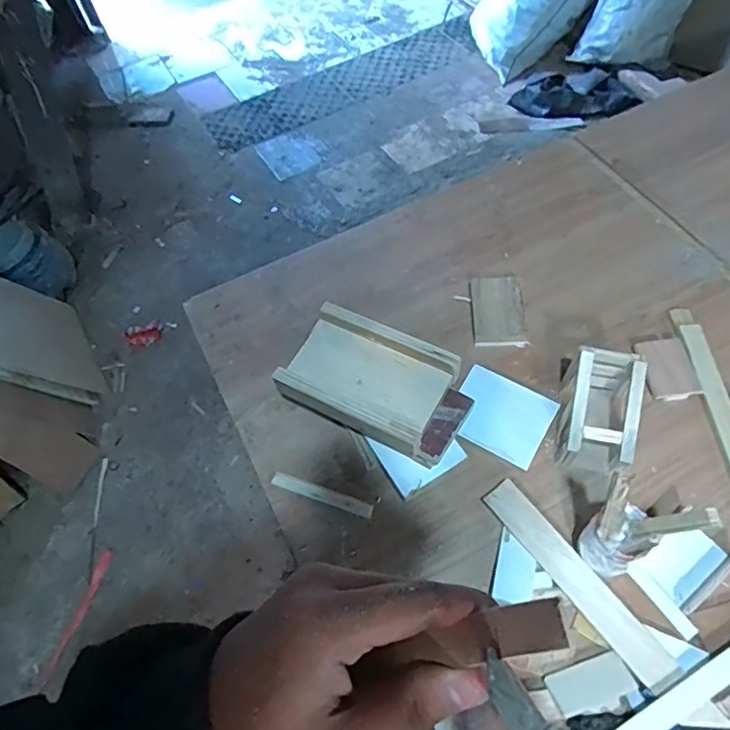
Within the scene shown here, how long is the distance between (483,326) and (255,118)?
1.920 m

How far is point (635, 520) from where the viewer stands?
0.609 meters

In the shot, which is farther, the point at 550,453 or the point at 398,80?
the point at 398,80

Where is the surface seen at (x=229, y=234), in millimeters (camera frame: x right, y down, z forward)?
(-491, -473, 2039)

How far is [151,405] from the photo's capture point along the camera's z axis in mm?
1671

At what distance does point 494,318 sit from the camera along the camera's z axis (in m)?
0.842

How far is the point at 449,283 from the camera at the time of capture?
0.918 m

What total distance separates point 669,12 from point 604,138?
1.692 meters

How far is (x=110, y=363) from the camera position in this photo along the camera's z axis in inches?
69.55

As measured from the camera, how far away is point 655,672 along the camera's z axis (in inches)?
23.46

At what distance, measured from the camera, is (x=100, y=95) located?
2.431m

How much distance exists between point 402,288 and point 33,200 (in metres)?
1.832

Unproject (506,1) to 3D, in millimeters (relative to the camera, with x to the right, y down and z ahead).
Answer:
(600, -1537, 2371)

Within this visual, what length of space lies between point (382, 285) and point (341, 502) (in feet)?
1.186

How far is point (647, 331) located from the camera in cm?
83.8

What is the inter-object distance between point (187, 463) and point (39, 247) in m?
0.865

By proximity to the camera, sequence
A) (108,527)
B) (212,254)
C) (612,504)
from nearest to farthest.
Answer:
(612,504)
(108,527)
(212,254)

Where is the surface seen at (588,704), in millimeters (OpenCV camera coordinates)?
(234, 356, 589)

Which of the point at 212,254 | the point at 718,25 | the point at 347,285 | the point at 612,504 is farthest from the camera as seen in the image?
the point at 718,25

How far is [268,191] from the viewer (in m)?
2.106

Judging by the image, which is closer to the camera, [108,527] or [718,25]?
[108,527]

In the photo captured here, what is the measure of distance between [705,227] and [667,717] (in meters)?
0.752

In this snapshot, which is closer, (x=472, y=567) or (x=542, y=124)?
(x=472, y=567)
